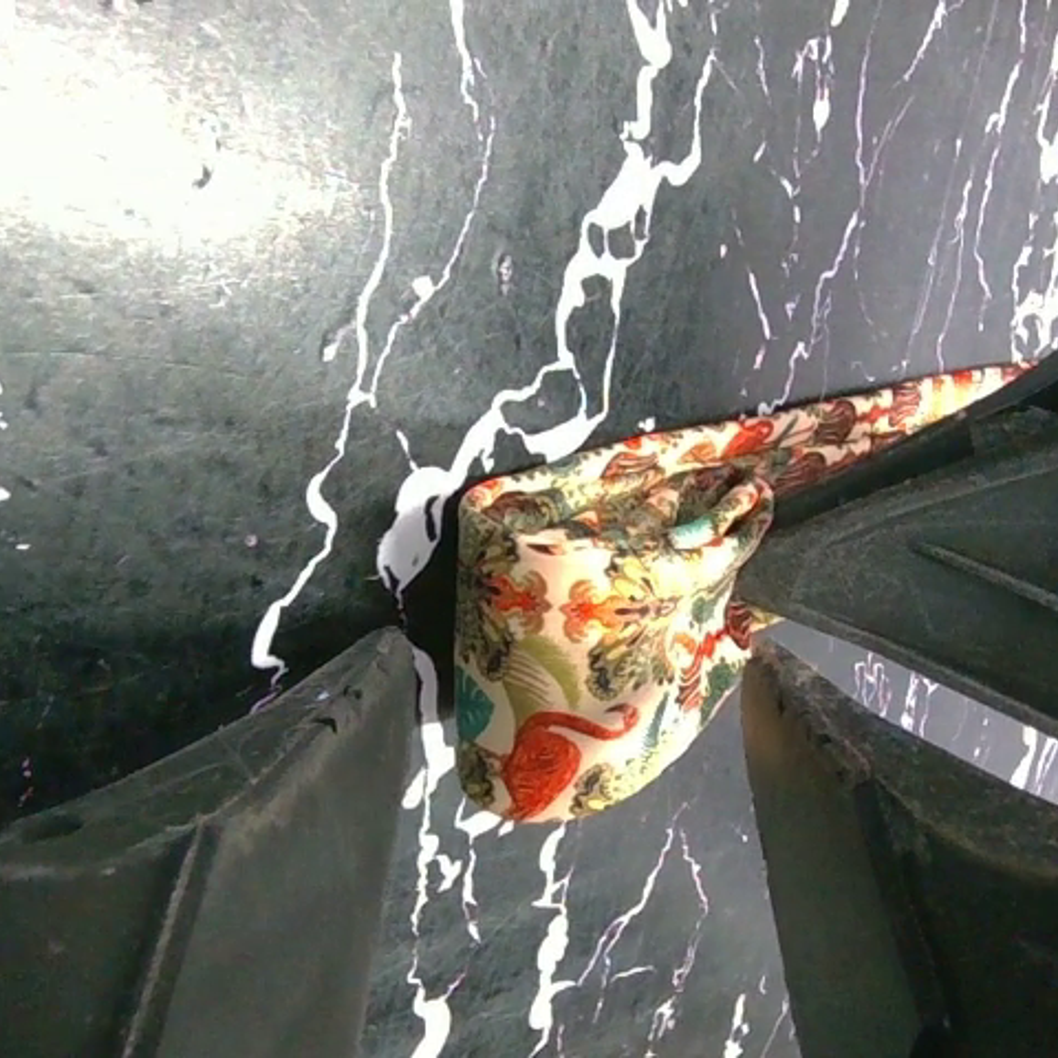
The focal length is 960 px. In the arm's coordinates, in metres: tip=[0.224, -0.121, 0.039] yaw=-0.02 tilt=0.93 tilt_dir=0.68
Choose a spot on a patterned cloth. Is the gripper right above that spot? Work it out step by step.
Patterned cloth: at (609, 538)
Where the gripper would land: (573, 651)
Error right in the picture ~ 0.010 m
Error up in the picture ~ 0.016 m
Picture right, in the arm's axes = (cos(yaw), sin(yaw)) = (cos(-0.02), sin(-0.02)) = (1.000, -0.020)
Picture up, in the arm's axes = (-sin(yaw), cos(yaw)) = (0.020, 1.000)
Move = error right * picture right + error up * picture up = 0.010 * (1.000, -0.020) + 0.016 * (0.020, 1.000) = (0.010, 0.016) m
New position = tip + move = (0.224, -0.121) + (0.010, 0.016) = (0.234, -0.105) m
Length of the move = sqrt(0.010**2 + 0.016**2) = 0.019 m
Lined up (within 0.02 m)? 0.019 < 0.02, so yes
